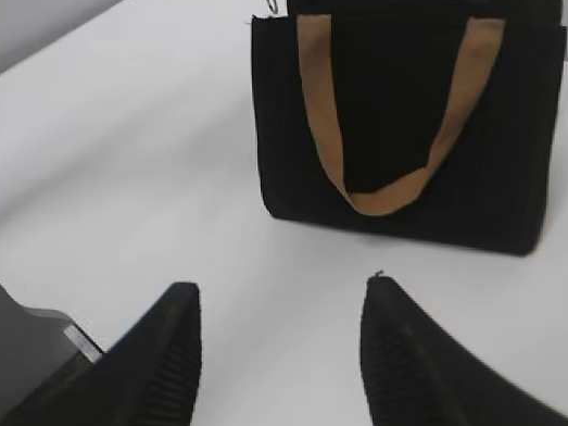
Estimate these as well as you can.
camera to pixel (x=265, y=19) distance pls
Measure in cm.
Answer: 40.6
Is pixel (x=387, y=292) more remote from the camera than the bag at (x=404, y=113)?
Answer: no
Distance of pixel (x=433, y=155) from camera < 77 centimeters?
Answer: yes
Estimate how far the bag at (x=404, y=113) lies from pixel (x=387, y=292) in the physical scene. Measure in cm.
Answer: 29.8
